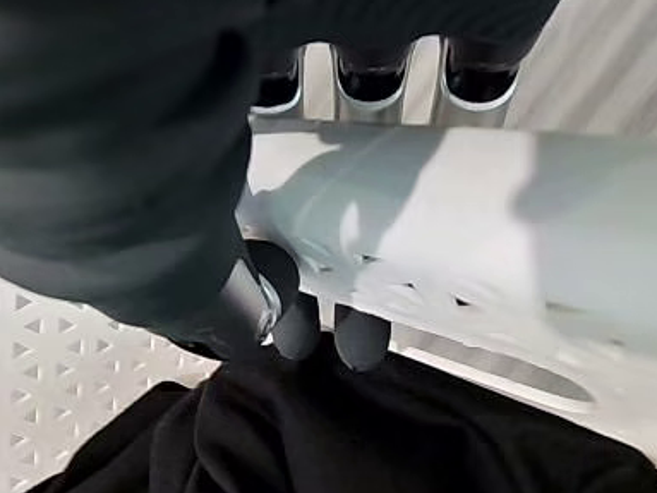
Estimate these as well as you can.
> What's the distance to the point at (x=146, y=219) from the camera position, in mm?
61 millimeters
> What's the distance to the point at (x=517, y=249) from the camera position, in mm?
77 millimeters
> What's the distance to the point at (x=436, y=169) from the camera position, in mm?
89 millimeters
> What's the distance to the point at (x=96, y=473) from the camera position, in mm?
181 millimeters
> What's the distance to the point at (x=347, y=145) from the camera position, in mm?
100 millimeters
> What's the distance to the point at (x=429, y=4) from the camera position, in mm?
72 millimeters
